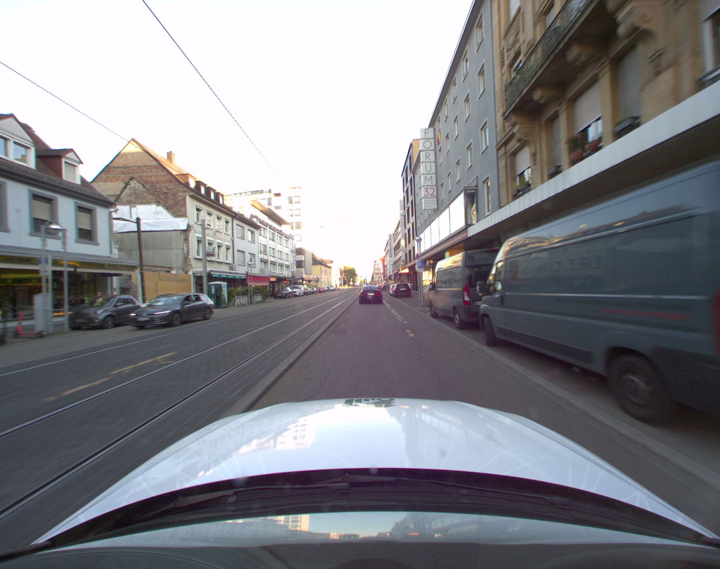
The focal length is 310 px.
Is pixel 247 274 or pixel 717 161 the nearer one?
pixel 717 161

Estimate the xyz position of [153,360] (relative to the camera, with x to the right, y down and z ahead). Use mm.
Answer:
(-4393, 1591, 6603)

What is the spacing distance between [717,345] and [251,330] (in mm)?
10572

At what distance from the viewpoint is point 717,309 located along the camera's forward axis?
94.2 inches

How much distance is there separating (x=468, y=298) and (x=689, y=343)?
6.54 meters

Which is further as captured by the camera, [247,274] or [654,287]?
[247,274]

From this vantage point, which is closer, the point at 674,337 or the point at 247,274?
the point at 674,337

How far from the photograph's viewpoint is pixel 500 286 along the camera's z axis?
6.62 metres

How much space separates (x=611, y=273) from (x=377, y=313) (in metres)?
12.9

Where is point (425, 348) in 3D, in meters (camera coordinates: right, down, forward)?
(1.54, 1.47, 7.12)

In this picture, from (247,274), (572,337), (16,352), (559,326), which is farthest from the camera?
(247,274)

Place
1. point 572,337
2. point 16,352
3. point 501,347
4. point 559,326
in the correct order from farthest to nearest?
point 16,352, point 501,347, point 559,326, point 572,337

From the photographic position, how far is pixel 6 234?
46.5ft

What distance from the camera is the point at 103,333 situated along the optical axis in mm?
13200

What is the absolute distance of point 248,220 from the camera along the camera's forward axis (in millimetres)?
40510

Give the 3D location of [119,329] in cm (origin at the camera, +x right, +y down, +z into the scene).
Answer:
(-1112, 206, 1439)

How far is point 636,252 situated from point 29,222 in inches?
887

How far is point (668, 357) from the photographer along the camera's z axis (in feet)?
9.14

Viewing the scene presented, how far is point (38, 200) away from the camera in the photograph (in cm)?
1579

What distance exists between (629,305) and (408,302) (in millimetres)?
20264

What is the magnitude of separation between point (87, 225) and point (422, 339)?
69.5ft

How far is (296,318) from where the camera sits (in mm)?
13911

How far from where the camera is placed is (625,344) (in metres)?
3.29
